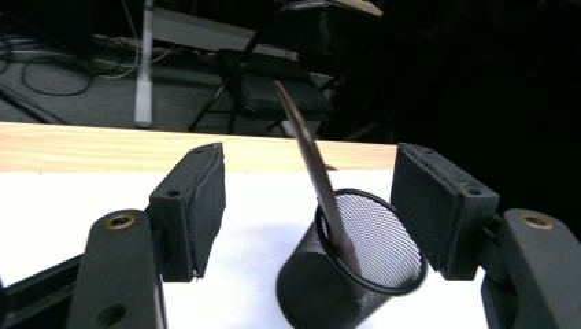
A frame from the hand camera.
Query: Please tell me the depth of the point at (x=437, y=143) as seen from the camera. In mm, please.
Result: 1305 mm
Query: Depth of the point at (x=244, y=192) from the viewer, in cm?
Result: 34.0 cm
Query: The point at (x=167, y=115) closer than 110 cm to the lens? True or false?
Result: False
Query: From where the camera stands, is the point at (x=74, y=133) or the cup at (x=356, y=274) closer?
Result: The cup at (x=356, y=274)
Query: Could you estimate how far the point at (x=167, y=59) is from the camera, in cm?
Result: 183.5 cm
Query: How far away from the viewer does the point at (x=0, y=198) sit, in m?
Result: 0.239 m
